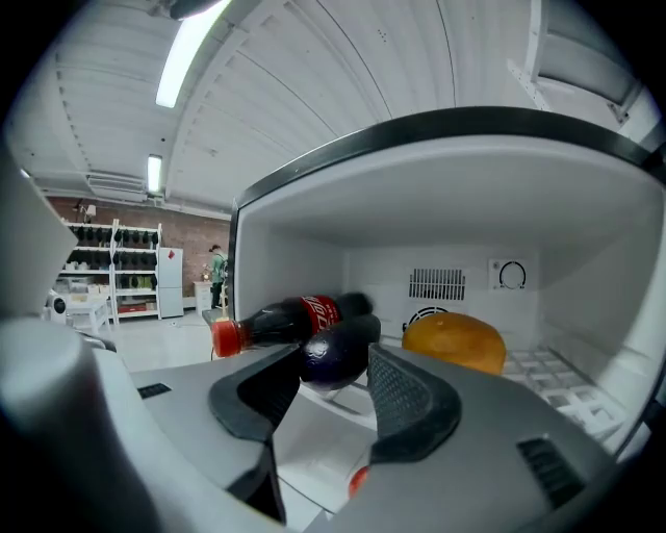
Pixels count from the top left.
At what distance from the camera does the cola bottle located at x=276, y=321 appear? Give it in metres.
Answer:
0.134 m.
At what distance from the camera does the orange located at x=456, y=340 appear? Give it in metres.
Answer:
0.091 m.
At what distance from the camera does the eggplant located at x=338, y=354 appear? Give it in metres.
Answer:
0.094 m.
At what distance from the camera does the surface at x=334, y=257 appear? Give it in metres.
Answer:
0.272 m.
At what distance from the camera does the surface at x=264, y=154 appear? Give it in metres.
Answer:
1.979 m.
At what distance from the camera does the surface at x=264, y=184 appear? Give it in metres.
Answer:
0.122 m.
